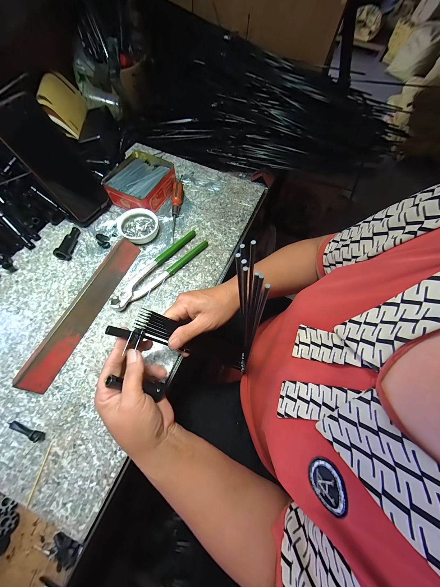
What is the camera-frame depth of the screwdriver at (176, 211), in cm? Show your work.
Edges: (179, 180), (172, 244)
Physical size parallel to the image plane ~ 13.2 cm
Size in the image = sqrt((179 - 172)**2 + (244 - 180)**2) = 64 px
Focal length ~ 210 px
Distance from the camera = focal length * physical size / size in the image = 210 * 13.2 / 64 = 43.3 cm
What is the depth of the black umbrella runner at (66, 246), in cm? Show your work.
Edges: (79, 230), (57, 258)
Physical size parallel to the image plane ~ 6.5 cm
Size in the image = sqrt((79 - 57)**2 + (258 - 230)**2) = 36 px
Distance from the camera = focal length * physical size / size in the image = 210 * 6.5 / 36 = 37.9 cm
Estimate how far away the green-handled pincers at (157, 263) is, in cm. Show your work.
Edges: (117, 311), (204, 241)
Physical size parallel to the image plane ~ 20.1 cm
Size in the image = sqrt((204 - 117)**2 + (311 - 241)**2) = 112 px
Distance from the camera = focal length * physical size / size in the image = 210 * 20.1 / 112 = 37.7 cm
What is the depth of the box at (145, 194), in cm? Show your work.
Edges: (102, 181), (174, 181)
Physical size parallel to the image plane ~ 15.1 cm
Size in the image = 174 - 102 = 72 px
Distance from the camera = focal length * physical size / size in the image = 210 * 15.1 / 72 = 44.0 cm
